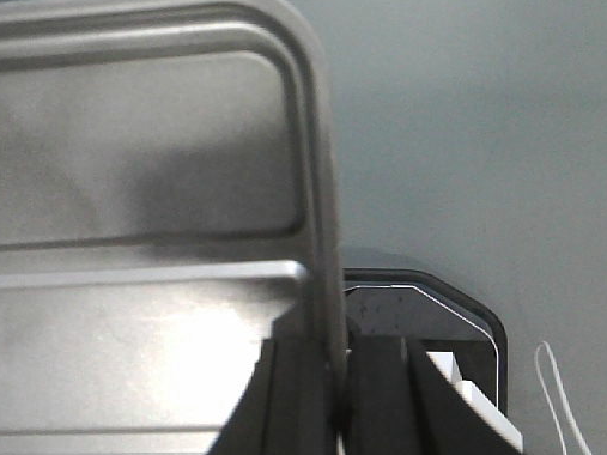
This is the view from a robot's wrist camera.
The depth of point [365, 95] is 98.9 cm.
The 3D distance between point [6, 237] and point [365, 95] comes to 90.9 cm.
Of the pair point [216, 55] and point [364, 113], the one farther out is point [364, 113].
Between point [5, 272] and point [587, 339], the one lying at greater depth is point [587, 339].
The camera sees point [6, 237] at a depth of 12.4 cm.
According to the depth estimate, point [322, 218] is 12.7 cm from the camera.
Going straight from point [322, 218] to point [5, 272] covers 6.7 cm.
